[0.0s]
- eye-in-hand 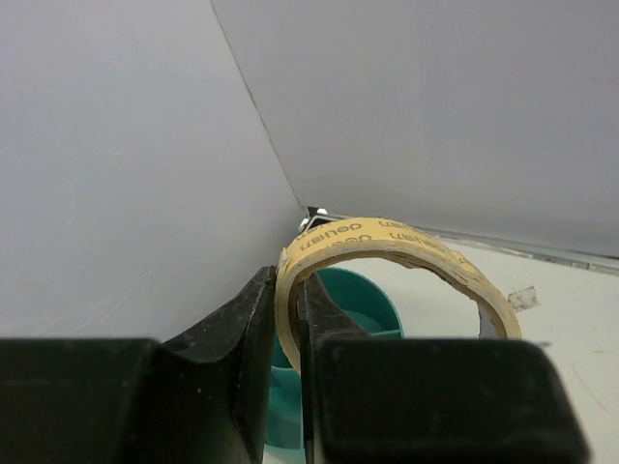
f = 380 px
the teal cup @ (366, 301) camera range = 338 millimeters
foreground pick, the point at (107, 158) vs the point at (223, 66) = the point at (107, 158)
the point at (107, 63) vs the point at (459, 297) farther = the point at (459, 297)
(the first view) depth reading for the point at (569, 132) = 309 millimeters
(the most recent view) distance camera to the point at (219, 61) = 401 millimeters
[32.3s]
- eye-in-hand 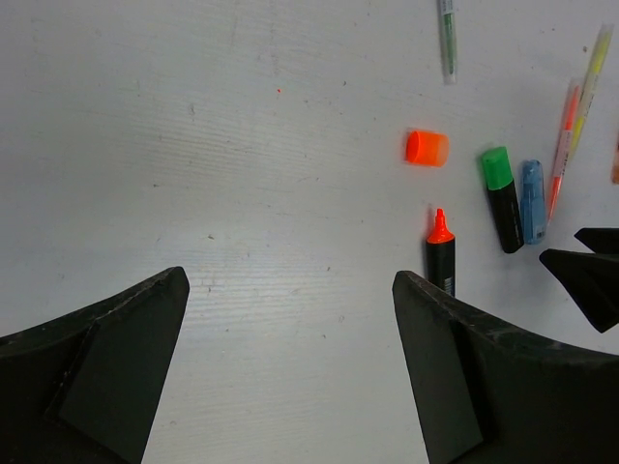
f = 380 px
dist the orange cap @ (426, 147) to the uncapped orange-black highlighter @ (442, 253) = 91 millimeters
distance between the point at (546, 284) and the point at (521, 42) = 256 millimeters
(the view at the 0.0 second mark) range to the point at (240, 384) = 72 millimeters
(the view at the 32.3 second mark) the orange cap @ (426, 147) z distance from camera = 300 millimeters
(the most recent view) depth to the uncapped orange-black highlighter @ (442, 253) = 323 millimeters
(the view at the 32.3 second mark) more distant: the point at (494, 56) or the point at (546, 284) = the point at (546, 284)
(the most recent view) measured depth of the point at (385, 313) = 326 millimeters
